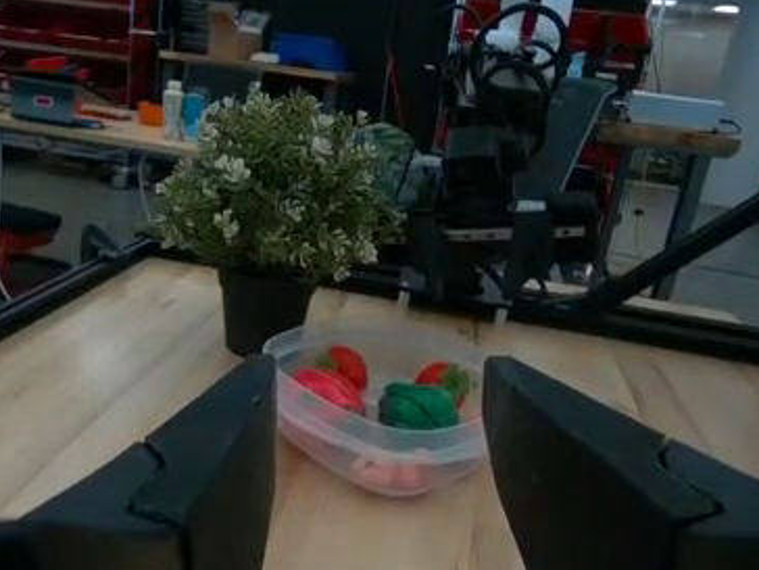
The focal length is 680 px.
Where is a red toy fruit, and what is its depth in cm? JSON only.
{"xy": [330, 387], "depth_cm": 44.1}
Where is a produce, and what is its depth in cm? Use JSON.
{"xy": [420, 408], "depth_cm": 43.5}
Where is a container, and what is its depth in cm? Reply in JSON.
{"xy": [395, 460], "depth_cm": 39.2}
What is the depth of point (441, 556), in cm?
36.9
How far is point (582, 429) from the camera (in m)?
0.078
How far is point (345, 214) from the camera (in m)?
0.522
